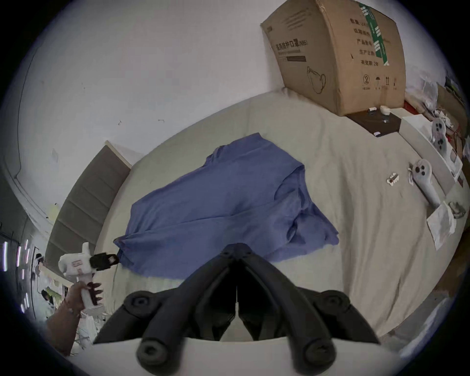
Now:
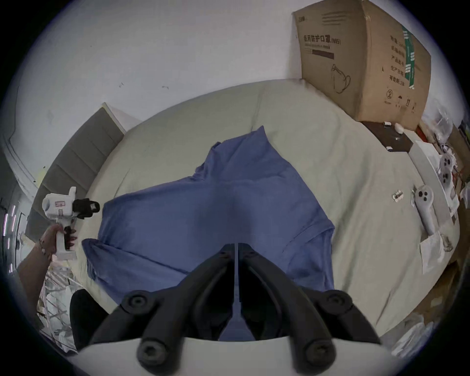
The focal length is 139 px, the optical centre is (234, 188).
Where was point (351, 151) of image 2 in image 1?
[337, 148]
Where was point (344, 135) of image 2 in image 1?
[329, 133]
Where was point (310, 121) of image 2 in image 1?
[295, 128]
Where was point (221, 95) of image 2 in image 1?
[213, 120]
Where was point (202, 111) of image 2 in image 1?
[198, 138]
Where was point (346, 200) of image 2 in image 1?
[337, 197]
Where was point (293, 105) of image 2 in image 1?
[279, 117]
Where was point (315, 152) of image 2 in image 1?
[302, 158]
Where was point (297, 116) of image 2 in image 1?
[283, 126]
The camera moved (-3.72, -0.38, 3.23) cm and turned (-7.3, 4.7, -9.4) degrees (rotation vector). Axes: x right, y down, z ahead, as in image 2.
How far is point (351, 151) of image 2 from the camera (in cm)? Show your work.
Match in image 1: (337, 148)
Lens distortion: too large to triangulate
Estimated depth ≈ 27.3 cm
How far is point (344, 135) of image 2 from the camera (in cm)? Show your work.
Match in image 1: (329, 133)
Lens distortion: too large to triangulate
Estimated depth ≈ 31.0 cm
